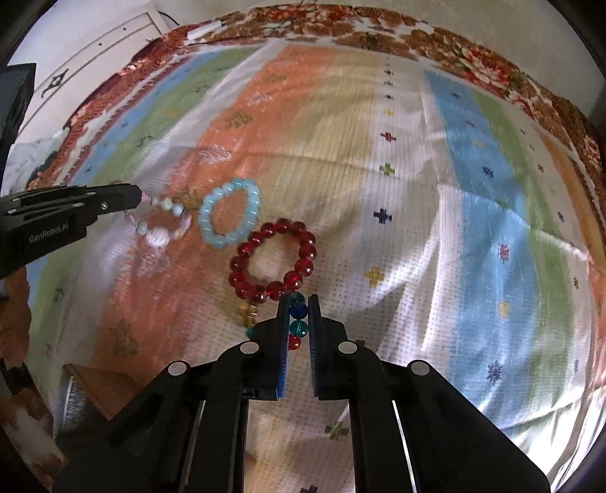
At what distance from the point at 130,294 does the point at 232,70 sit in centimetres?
43.6

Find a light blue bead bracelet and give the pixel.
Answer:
(230, 218)

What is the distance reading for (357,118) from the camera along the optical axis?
9.96 inches

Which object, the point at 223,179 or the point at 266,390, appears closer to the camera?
the point at 266,390

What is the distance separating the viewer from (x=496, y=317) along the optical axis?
147 millimetres

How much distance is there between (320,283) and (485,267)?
6.13 inches

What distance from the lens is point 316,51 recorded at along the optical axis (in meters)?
0.373

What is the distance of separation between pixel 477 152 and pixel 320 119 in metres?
0.218

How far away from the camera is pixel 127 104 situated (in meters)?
0.353

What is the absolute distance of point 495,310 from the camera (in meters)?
0.150

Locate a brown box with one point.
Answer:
(102,386)

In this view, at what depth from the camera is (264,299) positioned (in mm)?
167

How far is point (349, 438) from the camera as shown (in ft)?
0.377

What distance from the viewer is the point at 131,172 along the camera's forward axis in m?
0.235

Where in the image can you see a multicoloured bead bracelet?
(297, 314)

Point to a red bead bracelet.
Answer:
(273, 261)

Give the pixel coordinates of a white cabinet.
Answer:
[94,52]

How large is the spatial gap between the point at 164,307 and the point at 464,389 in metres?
0.256

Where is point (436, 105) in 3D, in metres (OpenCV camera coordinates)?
(0.217, -0.231, 0.278)

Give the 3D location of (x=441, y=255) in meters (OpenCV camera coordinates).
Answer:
(0.118, 0.006, 0.172)

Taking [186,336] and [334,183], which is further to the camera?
[334,183]

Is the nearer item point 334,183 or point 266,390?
point 266,390
